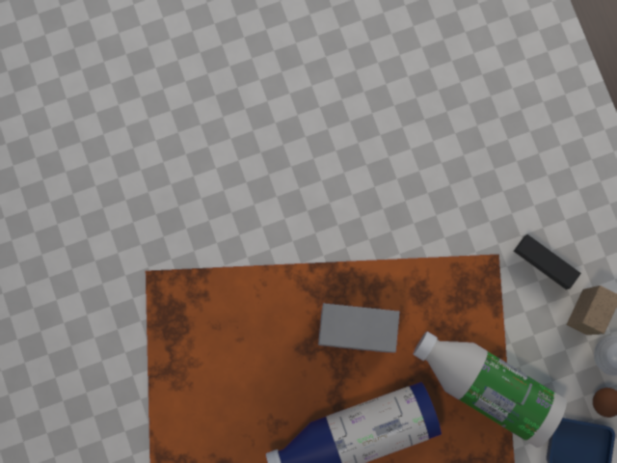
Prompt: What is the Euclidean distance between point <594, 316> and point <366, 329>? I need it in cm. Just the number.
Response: 25

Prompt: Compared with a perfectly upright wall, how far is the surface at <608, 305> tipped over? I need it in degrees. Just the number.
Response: 90

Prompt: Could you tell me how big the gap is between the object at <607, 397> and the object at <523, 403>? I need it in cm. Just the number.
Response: 4

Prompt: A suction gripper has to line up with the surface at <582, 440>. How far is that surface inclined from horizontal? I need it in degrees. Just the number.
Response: 0

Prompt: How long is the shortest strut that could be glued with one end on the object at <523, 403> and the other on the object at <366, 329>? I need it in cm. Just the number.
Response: 3

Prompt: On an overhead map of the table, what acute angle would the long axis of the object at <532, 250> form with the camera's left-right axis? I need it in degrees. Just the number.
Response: 37

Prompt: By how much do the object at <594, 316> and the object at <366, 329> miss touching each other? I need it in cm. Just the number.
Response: 20

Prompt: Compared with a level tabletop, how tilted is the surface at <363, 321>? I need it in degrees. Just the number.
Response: 0

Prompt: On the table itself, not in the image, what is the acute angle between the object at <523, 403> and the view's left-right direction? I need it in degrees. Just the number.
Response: 32

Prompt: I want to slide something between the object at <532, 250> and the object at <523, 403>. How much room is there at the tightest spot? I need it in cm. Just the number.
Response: 11

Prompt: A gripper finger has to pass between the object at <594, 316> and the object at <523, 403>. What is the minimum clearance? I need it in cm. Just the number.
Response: 8

